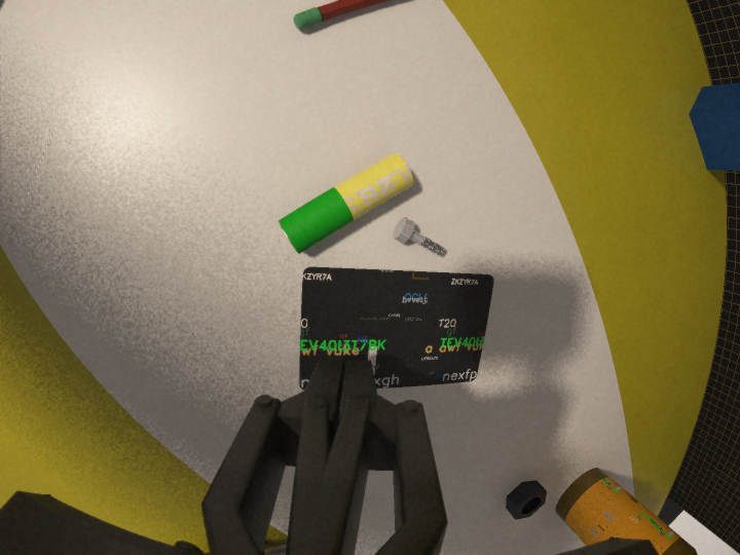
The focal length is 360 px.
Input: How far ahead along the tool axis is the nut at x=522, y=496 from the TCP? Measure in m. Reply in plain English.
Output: Along the tool axis, the nut at x=522, y=496 sits beyond the tool tip by 0.035 meters.
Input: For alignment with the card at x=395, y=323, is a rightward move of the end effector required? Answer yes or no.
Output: yes
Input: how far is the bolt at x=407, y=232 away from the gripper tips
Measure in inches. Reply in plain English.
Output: From the fingertips, the distance to the bolt at x=407, y=232 comes to 2.4 inches.
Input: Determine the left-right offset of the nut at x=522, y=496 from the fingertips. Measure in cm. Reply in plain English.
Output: Taken left-right from the claw, the nut at x=522, y=496 is located 11.0 centimeters to the right.
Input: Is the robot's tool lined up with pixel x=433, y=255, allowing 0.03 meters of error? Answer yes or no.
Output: no
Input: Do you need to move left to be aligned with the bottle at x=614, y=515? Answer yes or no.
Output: no
